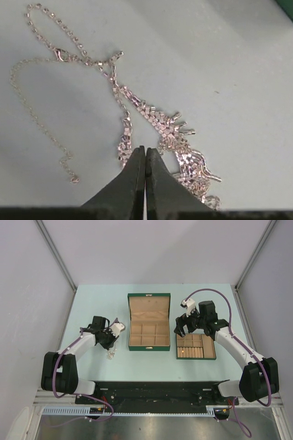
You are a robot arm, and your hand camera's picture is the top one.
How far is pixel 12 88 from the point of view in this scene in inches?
6.73

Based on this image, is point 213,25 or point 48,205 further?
point 48,205

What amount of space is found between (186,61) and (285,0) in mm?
55

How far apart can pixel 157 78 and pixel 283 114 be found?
0.07 m

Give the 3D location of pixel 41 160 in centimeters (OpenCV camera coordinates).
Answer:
(-6.6, 3.2, 18.7)

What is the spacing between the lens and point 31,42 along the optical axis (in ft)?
0.53

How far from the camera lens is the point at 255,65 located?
0.16m

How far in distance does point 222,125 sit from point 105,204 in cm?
11.0

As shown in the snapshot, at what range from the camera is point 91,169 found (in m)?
0.19

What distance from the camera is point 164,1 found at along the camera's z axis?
0.15 metres

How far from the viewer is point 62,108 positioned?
0.572ft

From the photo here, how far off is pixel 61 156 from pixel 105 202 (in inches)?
4.40

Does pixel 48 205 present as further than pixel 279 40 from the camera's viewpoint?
Yes

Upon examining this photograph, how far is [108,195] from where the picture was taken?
0.283 feet

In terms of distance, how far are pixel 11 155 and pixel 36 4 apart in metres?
0.09

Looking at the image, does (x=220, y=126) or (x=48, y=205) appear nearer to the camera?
(x=220, y=126)

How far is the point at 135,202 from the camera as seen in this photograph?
3.22 inches

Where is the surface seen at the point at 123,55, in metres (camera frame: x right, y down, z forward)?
(-0.012, -0.029, 0.162)

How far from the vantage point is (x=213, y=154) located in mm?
180

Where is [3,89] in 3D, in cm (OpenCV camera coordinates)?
(-8.1, -1.1, 17.2)

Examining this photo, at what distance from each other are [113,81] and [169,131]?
1.69 inches
